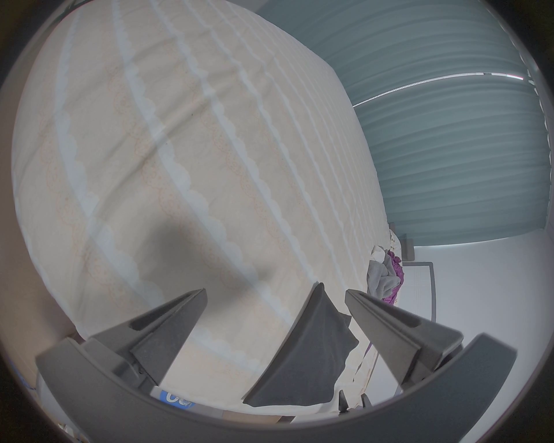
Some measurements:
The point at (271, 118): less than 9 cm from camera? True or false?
false
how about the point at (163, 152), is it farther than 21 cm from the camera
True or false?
false
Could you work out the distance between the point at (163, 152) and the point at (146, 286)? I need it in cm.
10.8 cm
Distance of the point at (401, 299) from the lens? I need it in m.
1.018 m
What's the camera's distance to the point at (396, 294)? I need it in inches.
23.7 in
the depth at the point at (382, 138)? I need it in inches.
43.3 in
